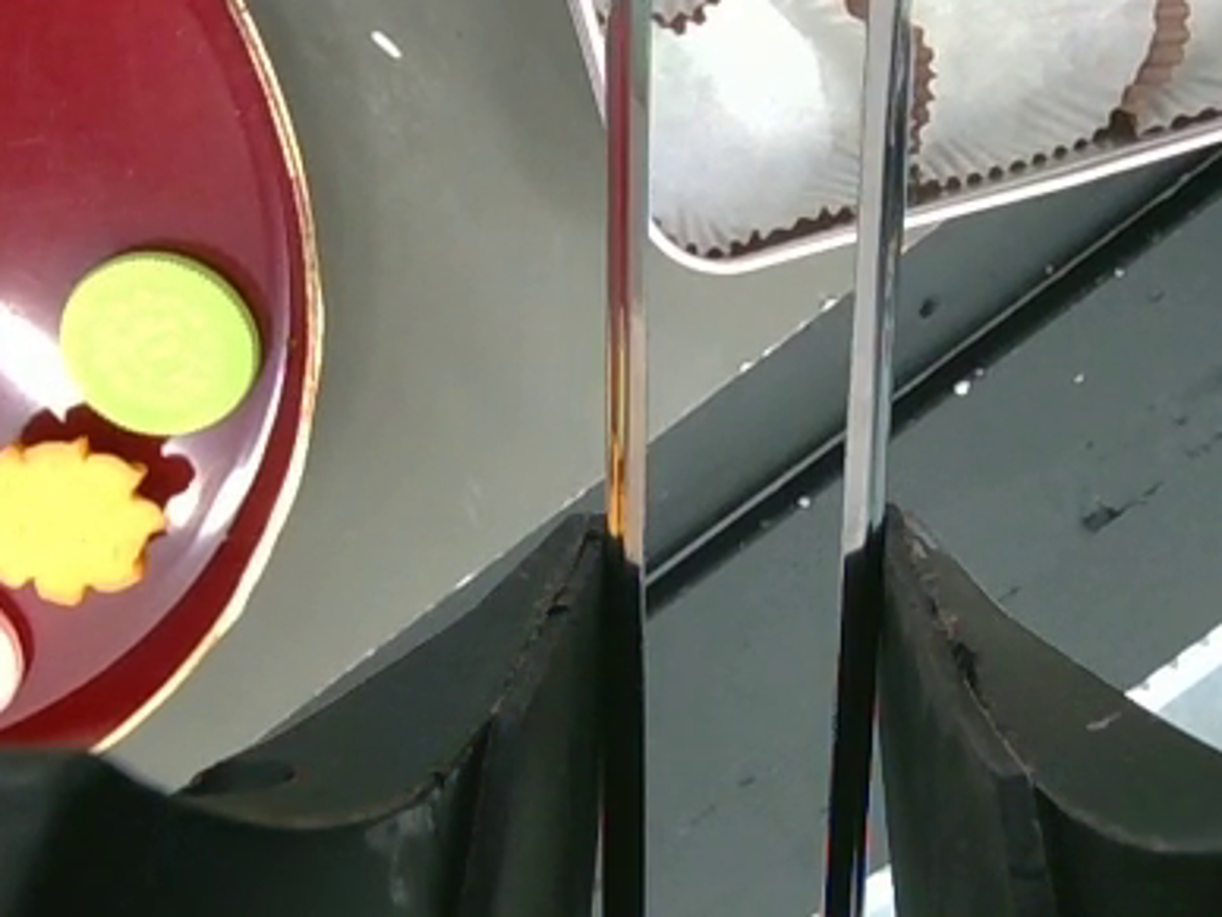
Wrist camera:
After flipping this image so top swaps with bottom, is the orange flower cookie at (x=64, y=521) on the right or left? -> left
If the camera wanted to lean toward the orange flower cookie at (x=64, y=521), which way would it lean, right or left? -> left
With the gripper at the image centre, which of its sides is more likely to bump the green round at (x=162, y=348), right or left? -> left
